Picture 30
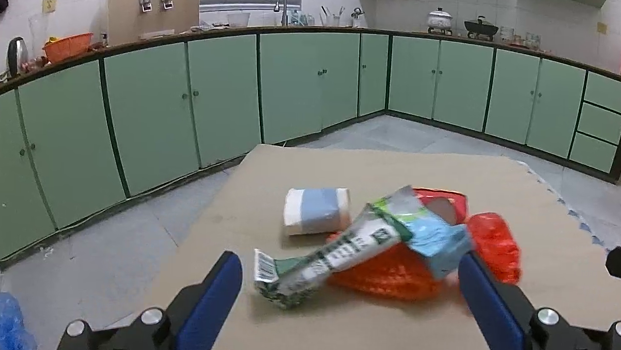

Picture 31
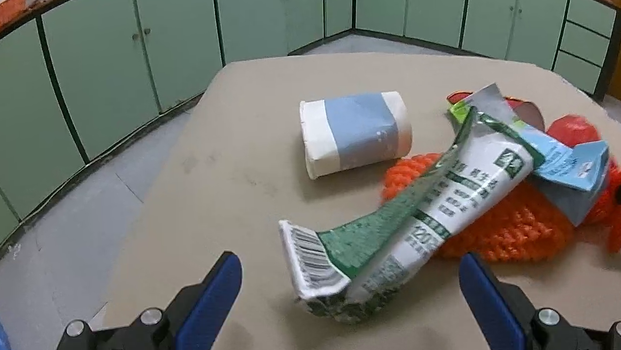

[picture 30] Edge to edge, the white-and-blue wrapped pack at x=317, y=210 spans 7 cm.
